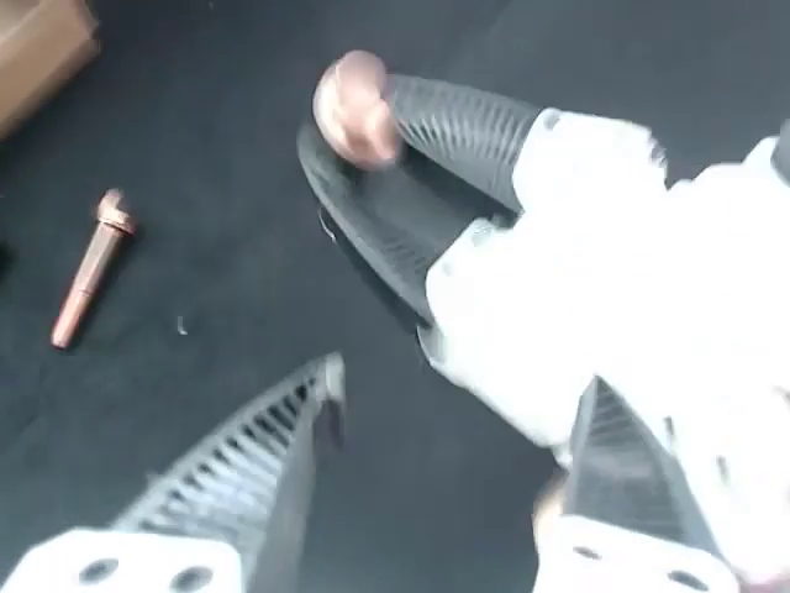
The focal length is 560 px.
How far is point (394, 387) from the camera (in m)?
0.293
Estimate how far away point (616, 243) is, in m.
0.137
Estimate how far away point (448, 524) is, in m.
0.279
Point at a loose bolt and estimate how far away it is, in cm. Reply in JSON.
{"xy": [90, 264], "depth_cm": 28.0}
